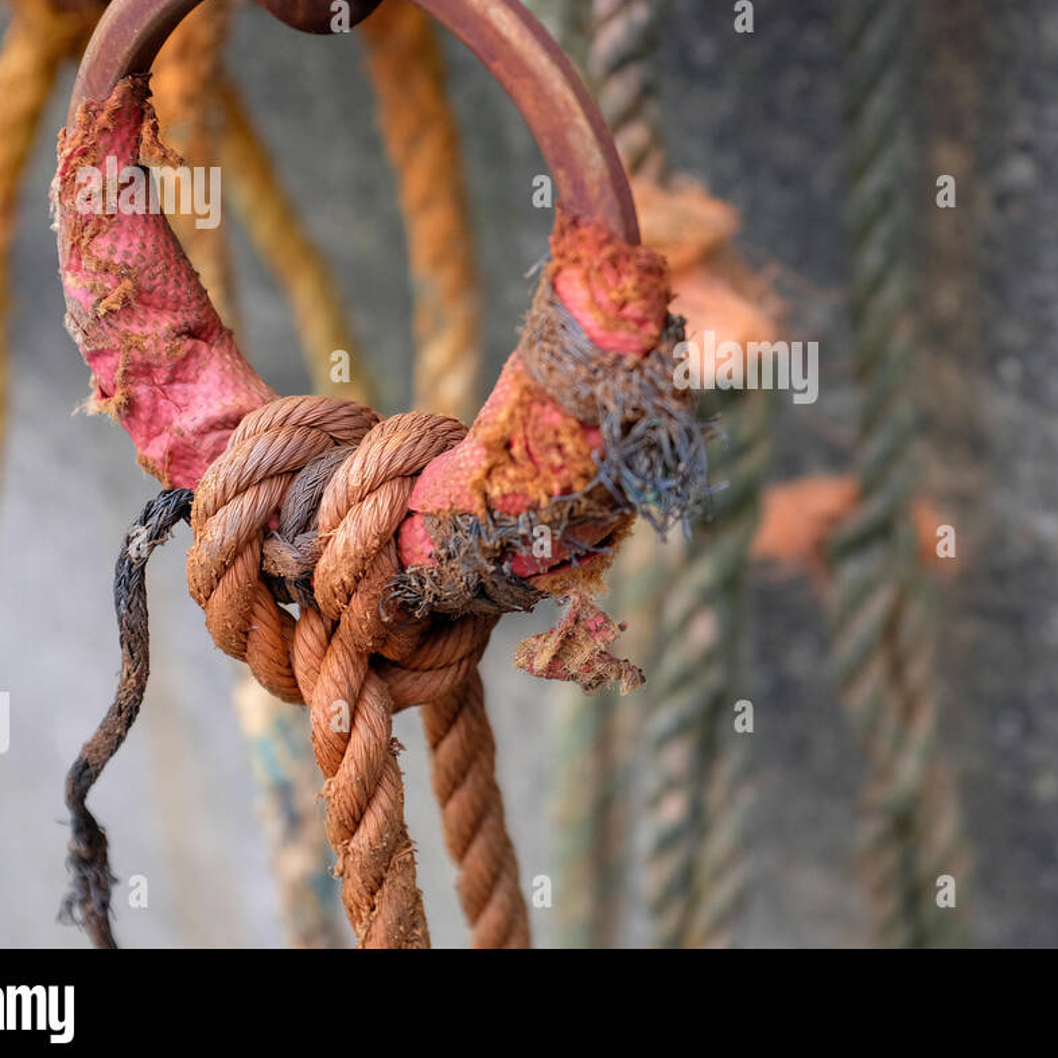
(1) Looking at this photo, what's the depth of the worn pink padding at (216, 386)? (Unit: millimetres)
Solution: 331 mm
(2) Can you tell if the braided orange rope at (384, 513) is more than 240 mm away from the camera? Yes or no?
Solution: yes
(3) Distance from camera to the surface at (115, 339): does it exceed 740 mm? Yes or no?
Solution: no
(4) From this vantage point, how far off is the surface at (583, 343)? (Unit: millimetres)
Solution: 295 mm
